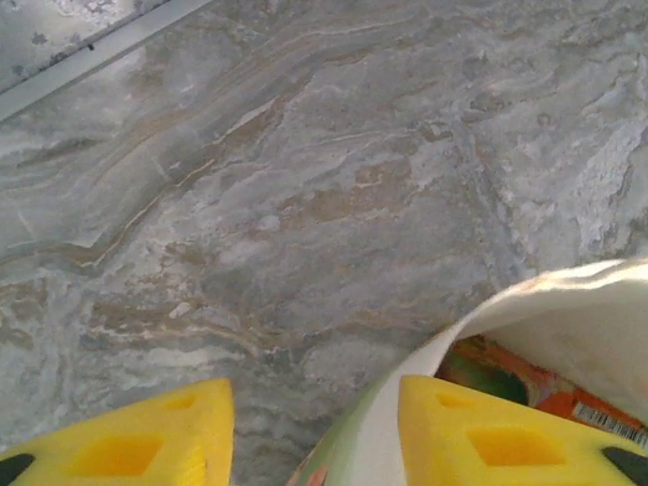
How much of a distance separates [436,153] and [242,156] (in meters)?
0.165

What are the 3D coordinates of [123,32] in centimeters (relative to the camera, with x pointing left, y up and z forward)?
(17.5, 18.3, 40.6)

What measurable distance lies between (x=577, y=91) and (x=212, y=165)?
0.342 metres

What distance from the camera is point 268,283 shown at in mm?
369

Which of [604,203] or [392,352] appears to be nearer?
[392,352]

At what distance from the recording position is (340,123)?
41.0 cm

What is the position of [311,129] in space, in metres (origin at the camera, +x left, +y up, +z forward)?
(0.011, 0.095, 0.405)

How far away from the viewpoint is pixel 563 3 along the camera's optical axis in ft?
1.561

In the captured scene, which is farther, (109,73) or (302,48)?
(302,48)

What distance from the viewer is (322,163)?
0.399 metres

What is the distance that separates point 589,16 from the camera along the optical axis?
18.75 inches

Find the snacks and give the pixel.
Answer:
(554,401)

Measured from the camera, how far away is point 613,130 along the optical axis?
1.467ft

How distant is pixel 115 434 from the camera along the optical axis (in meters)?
0.071

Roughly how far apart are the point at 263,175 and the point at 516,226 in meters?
0.214

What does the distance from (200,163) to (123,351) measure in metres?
0.153

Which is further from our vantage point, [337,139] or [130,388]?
[337,139]

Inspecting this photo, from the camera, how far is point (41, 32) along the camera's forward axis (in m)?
0.369
